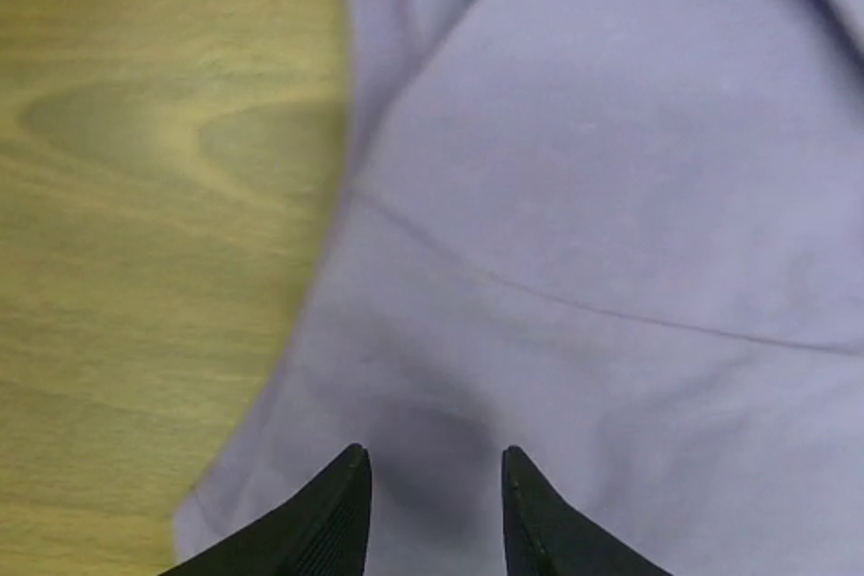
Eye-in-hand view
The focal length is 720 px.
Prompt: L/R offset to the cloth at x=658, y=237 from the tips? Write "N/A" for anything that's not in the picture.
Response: right by 4.9 centimetres

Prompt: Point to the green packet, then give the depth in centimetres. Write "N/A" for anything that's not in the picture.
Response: N/A

